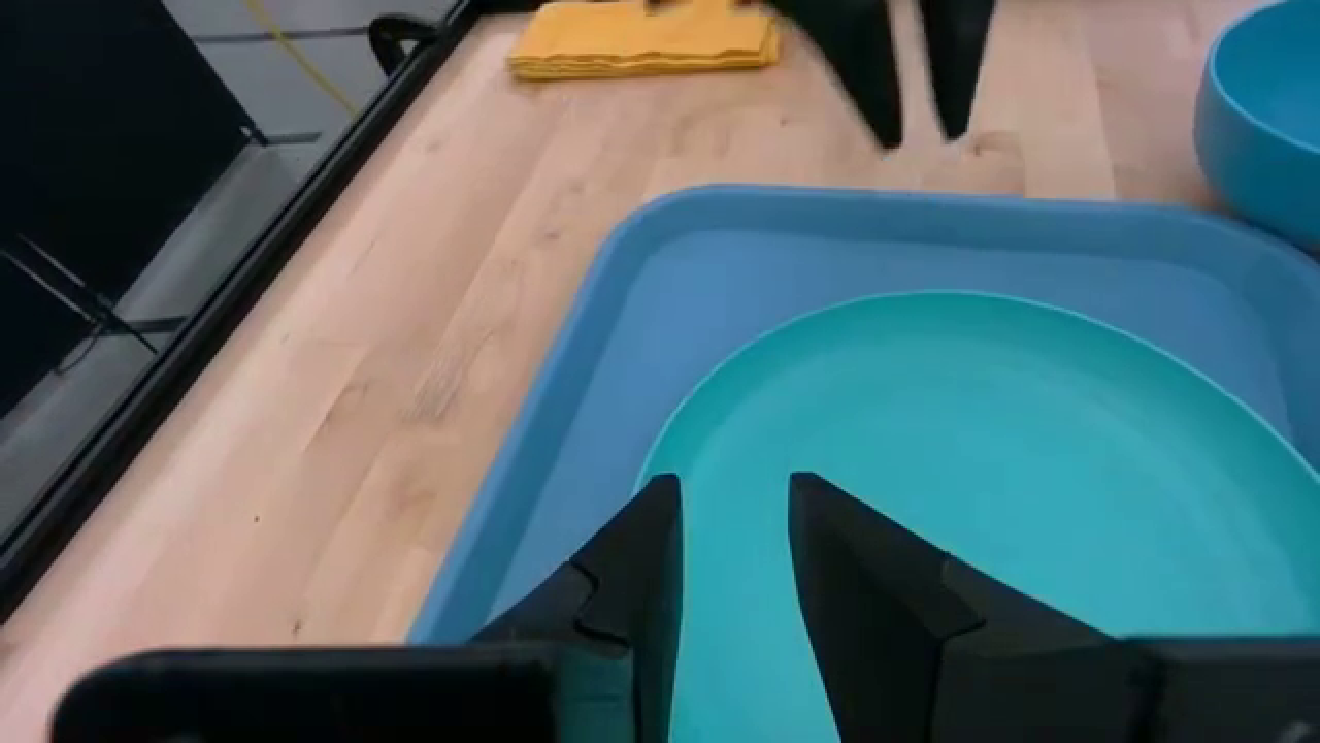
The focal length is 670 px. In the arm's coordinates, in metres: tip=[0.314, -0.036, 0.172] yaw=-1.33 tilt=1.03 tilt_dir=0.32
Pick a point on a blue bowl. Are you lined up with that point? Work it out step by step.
Blue bowl: at (1263, 176)
Where the gripper would land if lowered straight down: (756, 726)
Error right in the picture ≈ 0.241 m
Error up in the picture ≈ 0.199 m
Picture right, in the arm's axes = (cos(yaw), sin(yaw)) = (cos(-1.33), sin(-1.33)) = (0.238, -0.971)
Picture up, in the arm's axes = (-sin(yaw), cos(yaw)) = (0.971, 0.238)
Move = error right × picture right + error up × picture up = 0.241 × (0.238, -0.971) + 0.199 × (0.971, 0.238) = (0.251, -0.187) m
New position = tip + move = (0.314, -0.036) + (0.251, -0.187) = (0.565, -0.223) m
Length of the move = √(0.251² + (-0.187)²) = 0.313 m
Lined up (within 0.02 m)? 0.313 ≥ 0.02, so no
